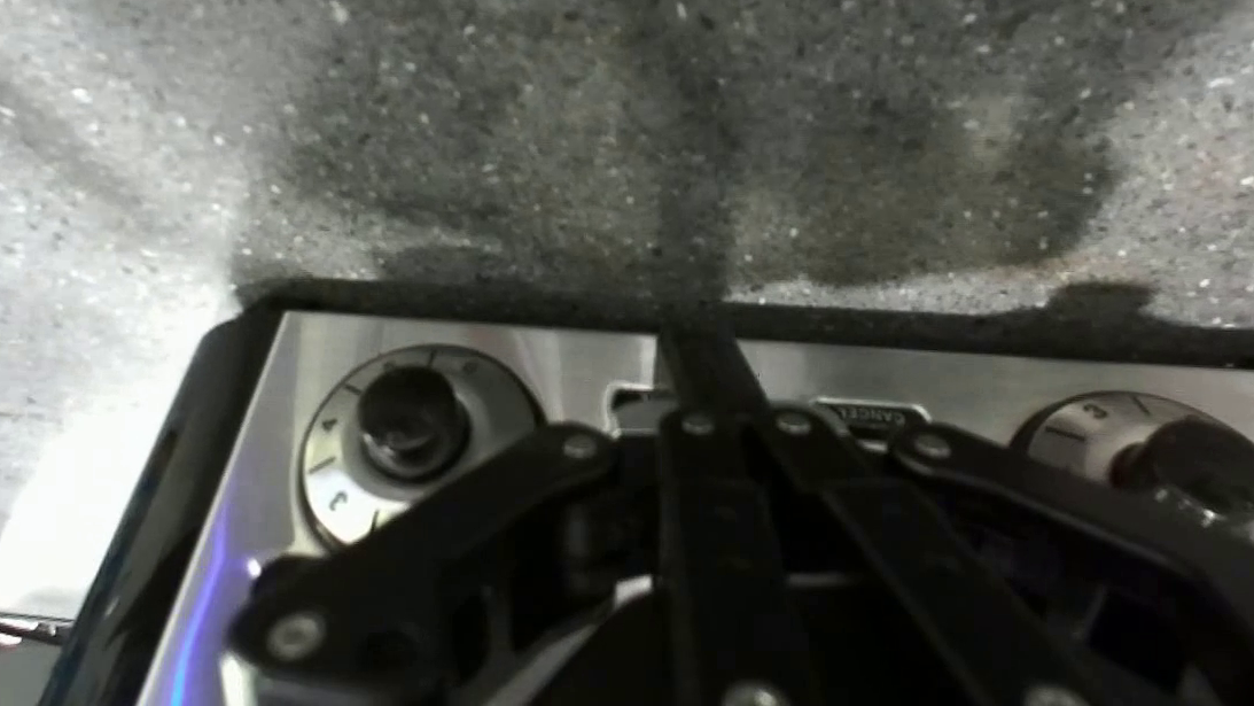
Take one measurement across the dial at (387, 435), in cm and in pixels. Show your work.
Real span ≈ 4.6 cm
Opposite edges: (302, 489), (500, 364)
Span in pixels = √((500 - 302)² + (489 - 364)²) = 234 px
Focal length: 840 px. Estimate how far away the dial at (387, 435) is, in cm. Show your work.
Distance = focal length × real span / span in pixels = 840 × 4.6 / 234 = 16.5 cm
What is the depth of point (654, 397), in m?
0.163
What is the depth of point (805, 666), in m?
0.073
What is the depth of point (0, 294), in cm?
23.2
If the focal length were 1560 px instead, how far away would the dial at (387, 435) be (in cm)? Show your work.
Distance = focal length × real span / span in pixels = 1560 × 4.6 / 234 = 30.7 cm
